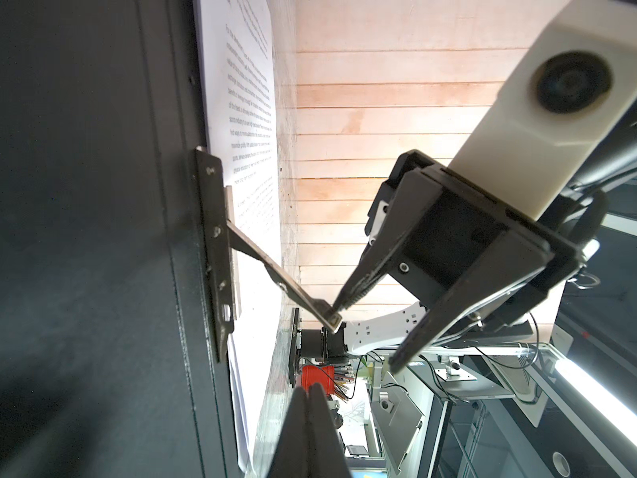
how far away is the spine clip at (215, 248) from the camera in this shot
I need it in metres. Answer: Looks like 0.119 m.
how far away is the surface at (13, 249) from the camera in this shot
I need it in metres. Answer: Looks like 0.041 m.
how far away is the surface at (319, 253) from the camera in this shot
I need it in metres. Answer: Looks like 0.923 m.
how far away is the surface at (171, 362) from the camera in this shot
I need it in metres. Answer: Looks like 0.090 m.
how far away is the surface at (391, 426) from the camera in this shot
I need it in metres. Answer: Looks like 0.975 m.
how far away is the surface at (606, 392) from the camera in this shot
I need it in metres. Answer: Looks like 0.803 m.
